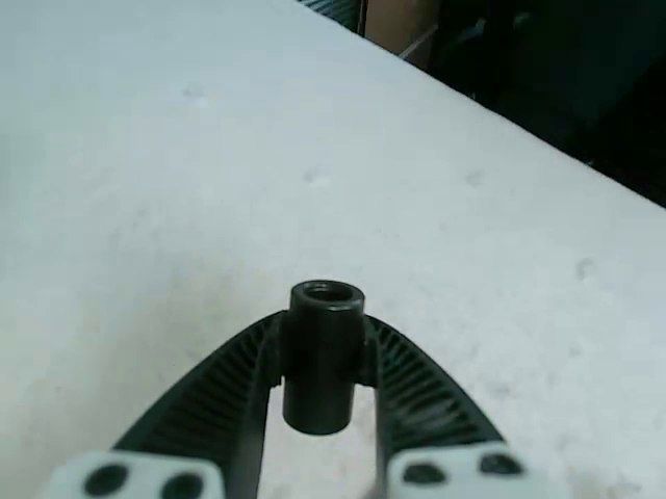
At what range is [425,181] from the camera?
1.251 feet

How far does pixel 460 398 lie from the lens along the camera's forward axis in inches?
3.78

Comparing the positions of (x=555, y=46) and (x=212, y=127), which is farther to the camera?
(x=555, y=46)

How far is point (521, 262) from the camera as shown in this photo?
1.143 ft

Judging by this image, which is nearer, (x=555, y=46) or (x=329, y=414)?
(x=329, y=414)

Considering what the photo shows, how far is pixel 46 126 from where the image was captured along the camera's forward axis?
0.35 meters

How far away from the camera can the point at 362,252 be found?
33.0 cm

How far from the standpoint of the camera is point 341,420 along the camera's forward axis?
133 mm

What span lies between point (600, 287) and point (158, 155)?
0.34 meters

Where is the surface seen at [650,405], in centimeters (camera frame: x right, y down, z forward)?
(19.6, 9.9, 29.8)

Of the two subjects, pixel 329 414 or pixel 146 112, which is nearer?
pixel 329 414

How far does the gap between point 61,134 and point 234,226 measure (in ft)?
0.50

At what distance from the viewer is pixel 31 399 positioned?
24.2 centimetres

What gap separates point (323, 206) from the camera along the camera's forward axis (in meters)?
0.35

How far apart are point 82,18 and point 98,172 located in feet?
0.66

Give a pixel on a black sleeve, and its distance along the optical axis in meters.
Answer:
(321, 355), 0.124 meters

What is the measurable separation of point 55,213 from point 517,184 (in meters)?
0.35

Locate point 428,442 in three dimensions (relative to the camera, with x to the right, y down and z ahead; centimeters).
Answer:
(1.5, 3.4, 8.4)
